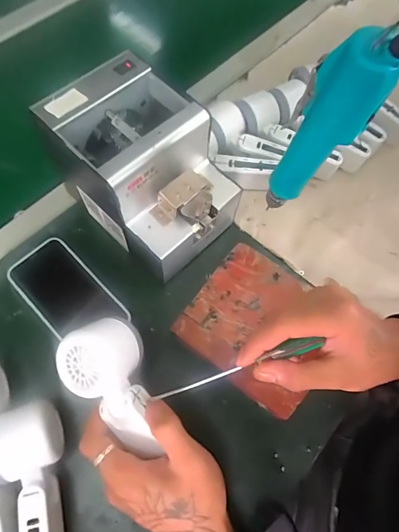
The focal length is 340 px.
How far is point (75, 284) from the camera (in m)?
0.386
